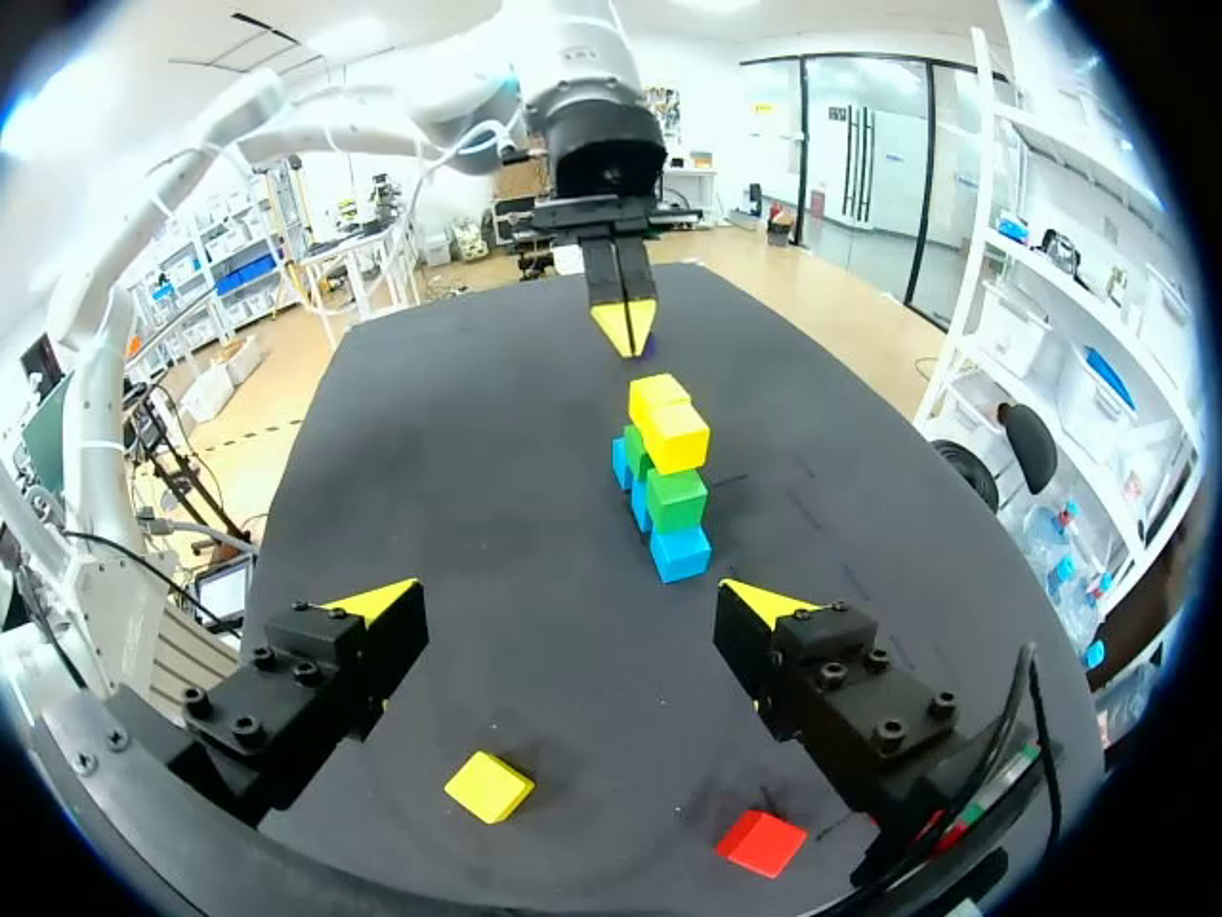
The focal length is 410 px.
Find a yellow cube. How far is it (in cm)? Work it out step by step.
Pixel: (676, 434)
Edge pixels: (669, 406), (684, 471)
Size in pixels = √((684 − 669)² + (471 − 406)²) = 67 px
Actual size ≈ 4.0 cm
Distance = focal length × actual size / size in pixels = 410 × 4.0 / 67 = 24.5 cm
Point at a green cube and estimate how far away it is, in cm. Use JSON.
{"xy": [676, 497], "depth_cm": 22.8}
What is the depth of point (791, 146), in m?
3.089
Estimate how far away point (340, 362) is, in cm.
52.1
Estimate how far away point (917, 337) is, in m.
2.120
